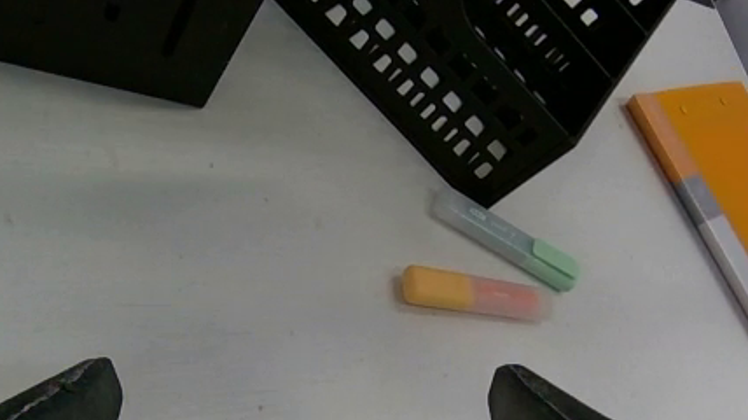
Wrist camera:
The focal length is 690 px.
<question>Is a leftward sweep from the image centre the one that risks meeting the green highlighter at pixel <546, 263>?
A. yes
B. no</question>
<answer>B</answer>
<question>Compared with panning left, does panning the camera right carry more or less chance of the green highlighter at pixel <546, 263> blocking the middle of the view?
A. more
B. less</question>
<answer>A</answer>
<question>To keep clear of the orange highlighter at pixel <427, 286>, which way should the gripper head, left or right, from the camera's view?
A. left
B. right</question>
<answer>A</answer>
